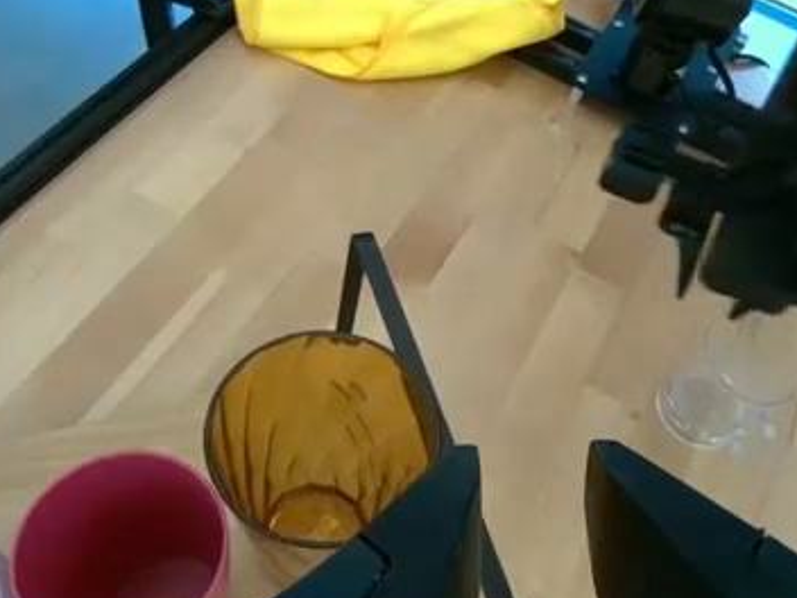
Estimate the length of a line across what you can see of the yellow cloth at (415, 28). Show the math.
Actual size ≈ 27.9 cm
Endpoints: (237, 9), (534, 42)
Size in the image = √((534 − 237)² + (42 − 9)²) = 299 px
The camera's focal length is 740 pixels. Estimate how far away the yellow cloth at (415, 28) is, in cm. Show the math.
Distance = focal length × actual size ÷ size in the image = 740 × 27.9 ÷ 299 = 69.1 cm
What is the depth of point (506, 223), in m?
0.62
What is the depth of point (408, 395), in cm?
31.1
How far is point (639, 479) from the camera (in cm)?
9.2
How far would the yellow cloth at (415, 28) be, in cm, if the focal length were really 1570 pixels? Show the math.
Distance = focal length × actual size ÷ size in the image = 1570 × 27.9 ÷ 299 = 146.5 cm
